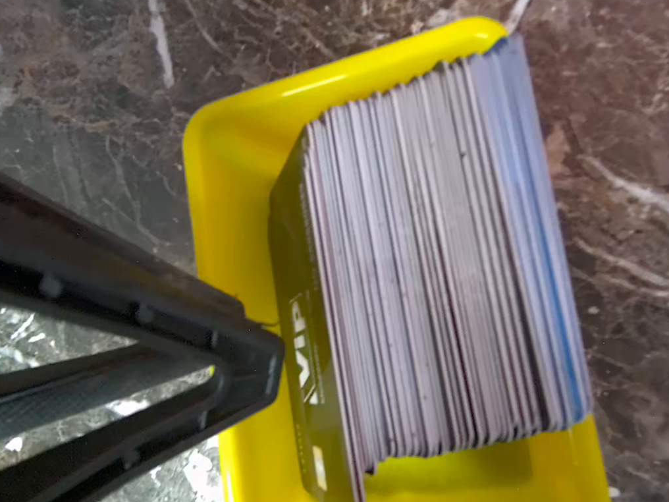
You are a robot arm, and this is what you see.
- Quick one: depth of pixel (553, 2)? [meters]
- 0.158 m
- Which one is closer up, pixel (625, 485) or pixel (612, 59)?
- pixel (625, 485)
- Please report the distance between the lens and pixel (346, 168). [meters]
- 0.117 m
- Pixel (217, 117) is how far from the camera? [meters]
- 0.137 m
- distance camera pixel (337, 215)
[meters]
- 0.115 m
